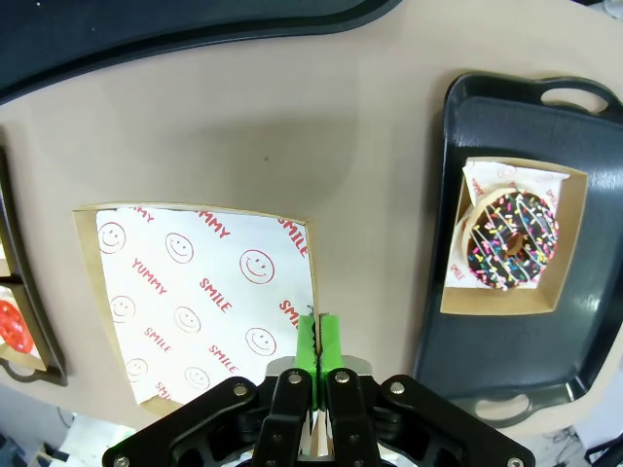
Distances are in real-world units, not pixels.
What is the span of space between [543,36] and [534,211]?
6.42 inches

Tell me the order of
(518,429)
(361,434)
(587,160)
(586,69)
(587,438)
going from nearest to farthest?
(361,434) → (586,69) → (587,160) → (518,429) → (587,438)

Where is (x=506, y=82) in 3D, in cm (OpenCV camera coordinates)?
(15.7, -13.1, 24.1)

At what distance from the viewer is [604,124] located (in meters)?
0.261

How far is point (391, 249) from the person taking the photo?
32.2 centimetres

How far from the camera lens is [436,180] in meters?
0.294

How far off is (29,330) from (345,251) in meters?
0.442

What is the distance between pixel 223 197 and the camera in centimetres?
31.2

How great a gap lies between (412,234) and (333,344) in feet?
0.709

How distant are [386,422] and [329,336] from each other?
0.039 m

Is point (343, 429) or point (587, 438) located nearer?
point (343, 429)

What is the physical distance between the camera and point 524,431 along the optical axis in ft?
1.393

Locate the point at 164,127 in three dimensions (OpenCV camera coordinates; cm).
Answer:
(-13.8, -10.4, 29.0)

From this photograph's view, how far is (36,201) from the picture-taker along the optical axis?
325 millimetres

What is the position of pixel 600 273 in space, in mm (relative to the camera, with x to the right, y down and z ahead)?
(335, 38, 320)

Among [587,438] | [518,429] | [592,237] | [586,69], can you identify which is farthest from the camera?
[587,438]

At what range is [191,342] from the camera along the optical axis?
0.160m

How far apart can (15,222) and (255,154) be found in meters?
0.341

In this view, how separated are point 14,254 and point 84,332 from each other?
0.467 ft

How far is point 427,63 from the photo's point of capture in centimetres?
25.6

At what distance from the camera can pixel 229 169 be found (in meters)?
0.302

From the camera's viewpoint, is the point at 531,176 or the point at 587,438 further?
the point at 587,438

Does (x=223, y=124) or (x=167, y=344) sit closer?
(x=167, y=344)
